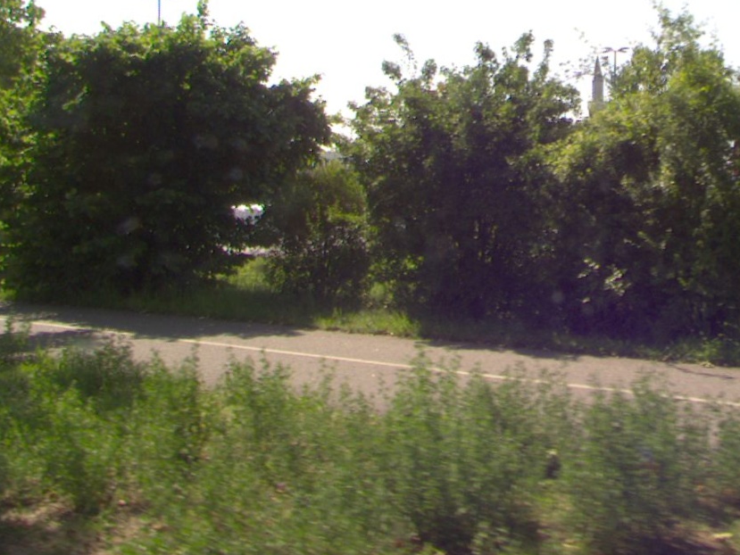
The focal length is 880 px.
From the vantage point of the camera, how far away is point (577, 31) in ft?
34.9

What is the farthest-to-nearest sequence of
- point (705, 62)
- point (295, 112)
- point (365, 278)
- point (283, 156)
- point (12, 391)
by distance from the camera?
point (283, 156), point (295, 112), point (365, 278), point (705, 62), point (12, 391)

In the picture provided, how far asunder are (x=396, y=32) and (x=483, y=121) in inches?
82.3

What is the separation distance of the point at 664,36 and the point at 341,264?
6.36 meters

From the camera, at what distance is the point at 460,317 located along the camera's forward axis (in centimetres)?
1232

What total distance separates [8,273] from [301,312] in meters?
9.40

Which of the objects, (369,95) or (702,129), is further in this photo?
(369,95)

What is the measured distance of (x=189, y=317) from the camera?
14.3m

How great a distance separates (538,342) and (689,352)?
73.4 inches

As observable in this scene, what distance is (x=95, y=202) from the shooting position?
15984mm

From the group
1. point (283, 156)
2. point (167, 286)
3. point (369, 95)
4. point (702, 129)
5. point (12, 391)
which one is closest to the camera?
point (12, 391)

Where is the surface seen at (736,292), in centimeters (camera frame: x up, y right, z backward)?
(-19, 434, -990)

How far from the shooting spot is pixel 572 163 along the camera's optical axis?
35.5ft

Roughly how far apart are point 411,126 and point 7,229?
29.6ft

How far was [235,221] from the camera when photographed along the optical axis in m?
17.4

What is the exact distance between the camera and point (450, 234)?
507 inches

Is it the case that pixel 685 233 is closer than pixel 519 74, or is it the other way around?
pixel 685 233

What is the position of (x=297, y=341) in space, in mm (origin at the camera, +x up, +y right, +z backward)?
(-748, -850, -11301)

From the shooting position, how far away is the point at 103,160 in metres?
16.9

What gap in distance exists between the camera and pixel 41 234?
16.5 meters

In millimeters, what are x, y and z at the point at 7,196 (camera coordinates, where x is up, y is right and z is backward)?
(1451, -6466, -17336)

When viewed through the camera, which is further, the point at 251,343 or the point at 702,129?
the point at 251,343

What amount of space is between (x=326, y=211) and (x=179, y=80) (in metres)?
3.90
